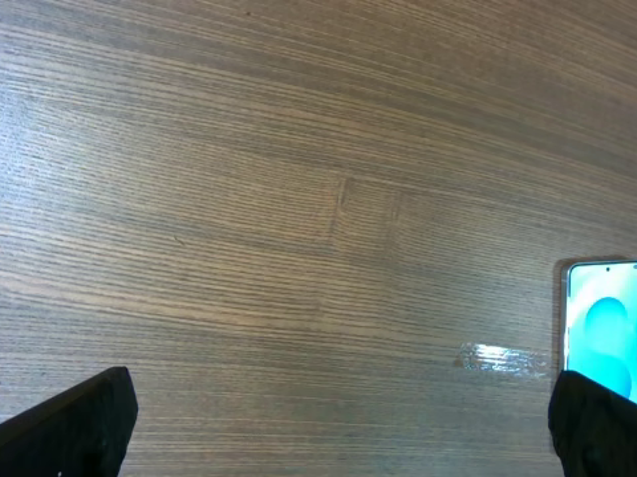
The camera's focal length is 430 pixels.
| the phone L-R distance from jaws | right by 18.4 cm |
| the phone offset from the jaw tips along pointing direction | 18.6 cm |
